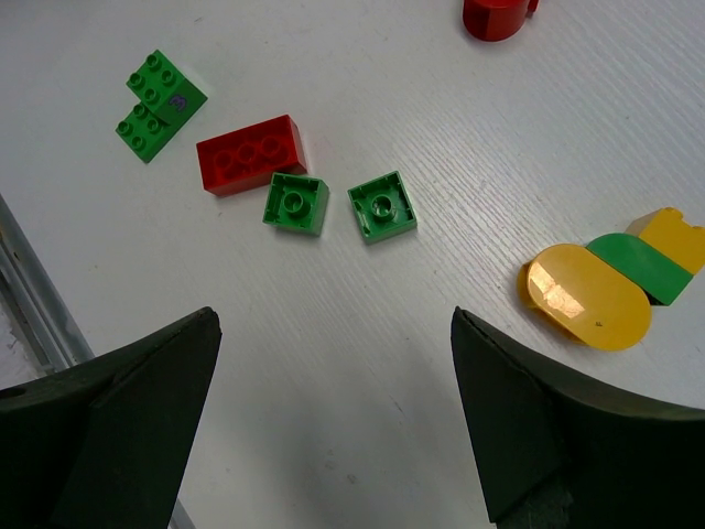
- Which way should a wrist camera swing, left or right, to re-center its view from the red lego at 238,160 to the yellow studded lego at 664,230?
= right
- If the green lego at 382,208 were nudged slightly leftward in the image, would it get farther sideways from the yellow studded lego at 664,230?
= yes
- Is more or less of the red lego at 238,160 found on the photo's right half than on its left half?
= less
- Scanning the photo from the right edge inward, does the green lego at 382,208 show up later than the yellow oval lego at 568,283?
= yes
